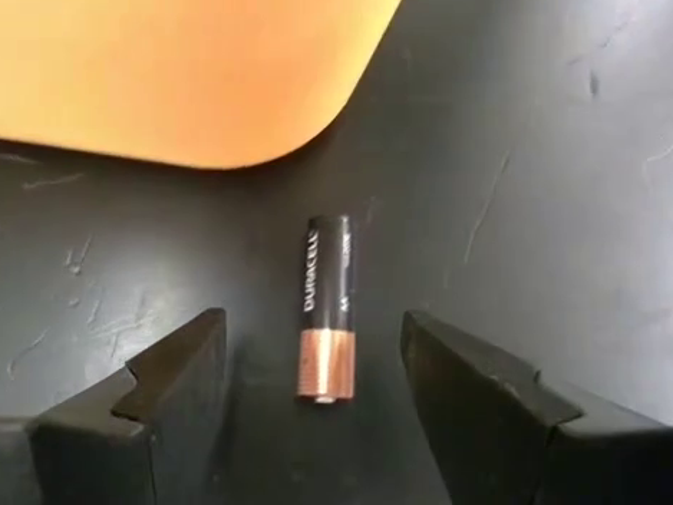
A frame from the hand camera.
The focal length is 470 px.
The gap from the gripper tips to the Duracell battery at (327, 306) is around 0.9 in.
